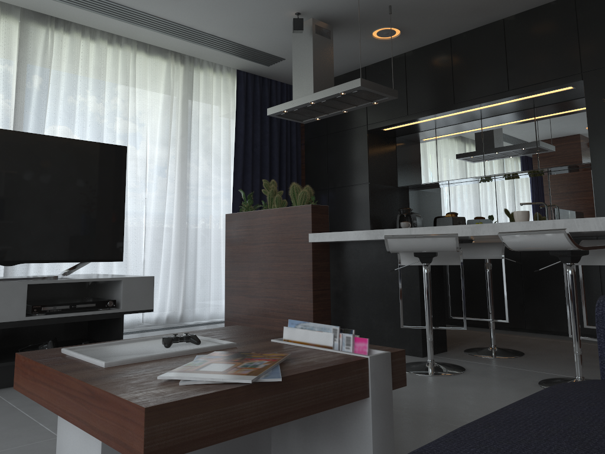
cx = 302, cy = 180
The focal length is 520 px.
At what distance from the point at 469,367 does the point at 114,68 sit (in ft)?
12.2

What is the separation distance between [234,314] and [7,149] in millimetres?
2145

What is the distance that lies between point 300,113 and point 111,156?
5.84 feet

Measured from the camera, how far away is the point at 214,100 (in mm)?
5378

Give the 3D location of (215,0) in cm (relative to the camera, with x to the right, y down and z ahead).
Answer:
(-66, -138, 400)

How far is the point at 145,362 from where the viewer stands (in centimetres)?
136

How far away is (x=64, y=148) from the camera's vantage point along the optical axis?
9.70 feet

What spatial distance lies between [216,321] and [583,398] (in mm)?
4262

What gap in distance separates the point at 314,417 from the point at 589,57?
3510 mm

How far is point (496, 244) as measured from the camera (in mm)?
3119

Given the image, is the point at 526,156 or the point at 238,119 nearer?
the point at 526,156

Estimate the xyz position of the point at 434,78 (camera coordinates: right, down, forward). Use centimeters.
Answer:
(121, -93, 480)

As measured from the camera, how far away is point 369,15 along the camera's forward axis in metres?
4.27

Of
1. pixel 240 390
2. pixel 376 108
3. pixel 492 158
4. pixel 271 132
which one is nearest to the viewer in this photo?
pixel 240 390

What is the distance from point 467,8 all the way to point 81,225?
3.28m

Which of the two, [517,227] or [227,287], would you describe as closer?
[517,227]

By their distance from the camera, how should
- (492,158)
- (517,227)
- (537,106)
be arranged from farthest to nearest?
(492,158), (537,106), (517,227)

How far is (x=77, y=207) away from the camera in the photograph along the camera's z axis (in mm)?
2966

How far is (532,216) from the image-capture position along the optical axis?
185 inches

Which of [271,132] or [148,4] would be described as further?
[271,132]

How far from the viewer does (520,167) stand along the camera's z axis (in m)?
4.63

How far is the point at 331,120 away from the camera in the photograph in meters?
5.72

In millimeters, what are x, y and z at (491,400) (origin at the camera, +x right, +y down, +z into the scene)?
(791, 921, 2186)
